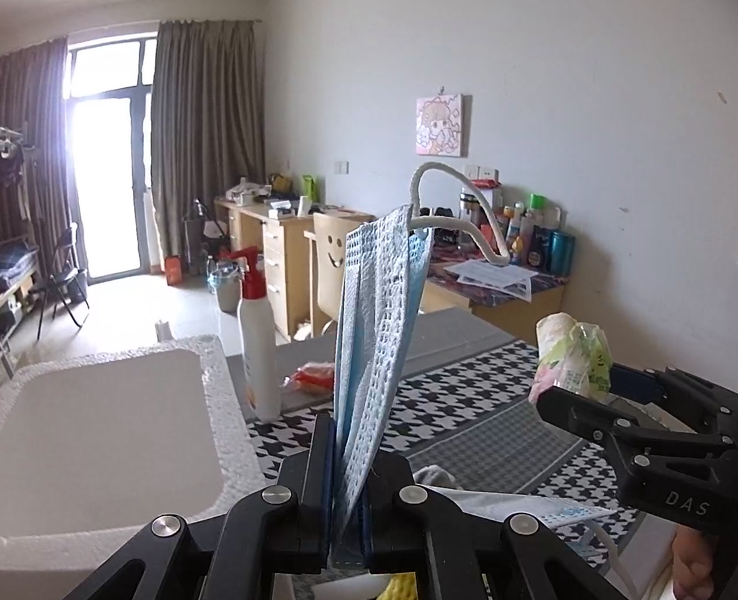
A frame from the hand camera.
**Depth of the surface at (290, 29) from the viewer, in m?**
2.466 m.

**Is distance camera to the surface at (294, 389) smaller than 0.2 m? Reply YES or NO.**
NO.

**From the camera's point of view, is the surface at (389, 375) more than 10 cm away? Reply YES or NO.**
NO.

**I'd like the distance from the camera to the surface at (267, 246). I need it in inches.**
80.3 in.

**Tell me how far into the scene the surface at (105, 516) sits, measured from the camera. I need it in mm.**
193 mm.

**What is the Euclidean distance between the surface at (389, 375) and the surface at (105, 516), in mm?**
293 mm.

